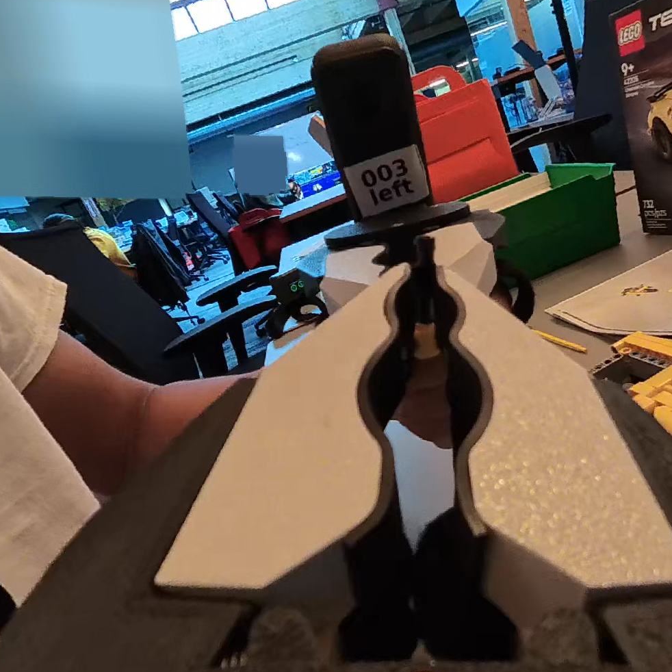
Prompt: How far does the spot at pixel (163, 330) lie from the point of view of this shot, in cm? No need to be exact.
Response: 149 centimeters

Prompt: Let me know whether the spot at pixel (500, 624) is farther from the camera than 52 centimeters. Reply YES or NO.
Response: NO

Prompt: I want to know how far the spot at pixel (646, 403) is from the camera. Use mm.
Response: 244 millimeters

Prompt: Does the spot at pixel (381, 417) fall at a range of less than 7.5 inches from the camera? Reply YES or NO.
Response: YES

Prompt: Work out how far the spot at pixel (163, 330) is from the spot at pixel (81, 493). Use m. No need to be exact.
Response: 1.17 meters

